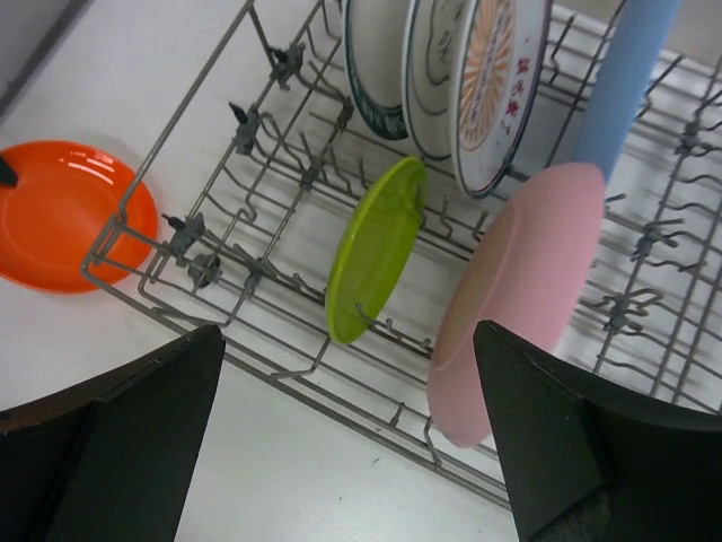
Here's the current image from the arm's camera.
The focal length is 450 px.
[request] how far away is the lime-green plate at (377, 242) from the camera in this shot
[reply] 33.0cm
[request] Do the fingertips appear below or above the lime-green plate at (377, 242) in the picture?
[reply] Below
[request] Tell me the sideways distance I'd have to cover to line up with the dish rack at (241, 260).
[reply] Left 11.0cm
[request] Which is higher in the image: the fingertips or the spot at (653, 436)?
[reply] The fingertips
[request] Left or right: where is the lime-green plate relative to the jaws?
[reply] Right
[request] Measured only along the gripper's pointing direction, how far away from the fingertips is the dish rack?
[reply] 20.4cm
